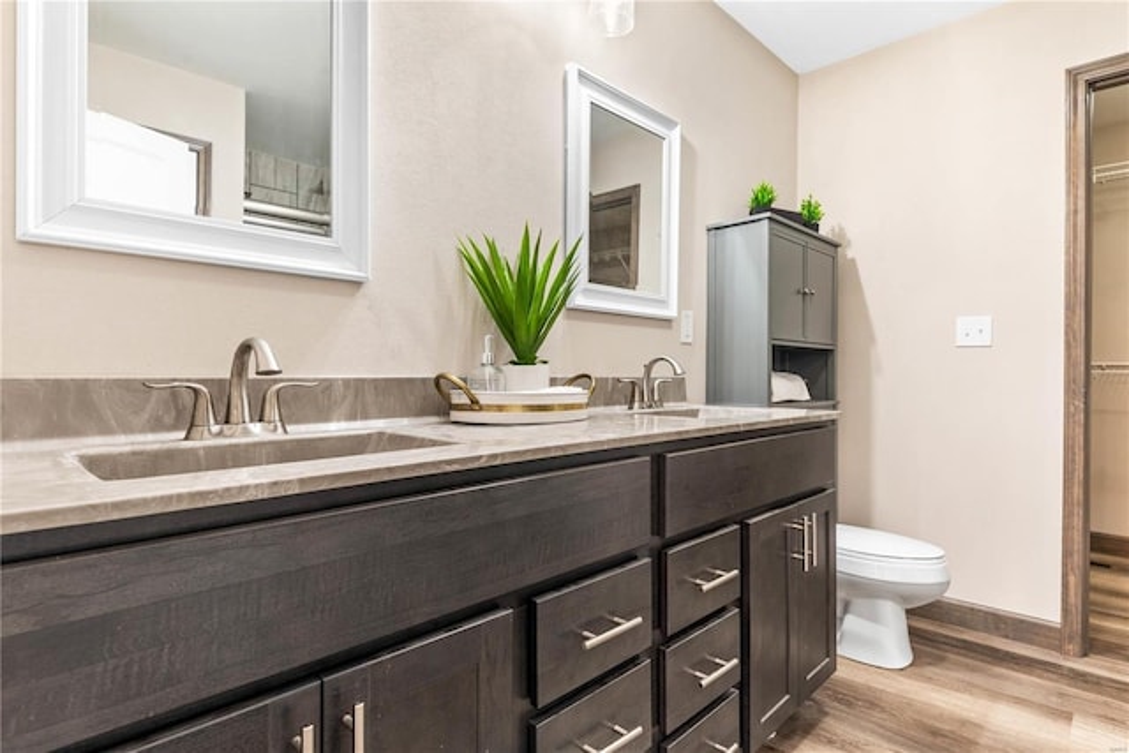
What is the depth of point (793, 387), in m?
2.357
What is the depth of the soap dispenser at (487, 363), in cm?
144.3
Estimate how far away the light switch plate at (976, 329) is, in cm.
241.3
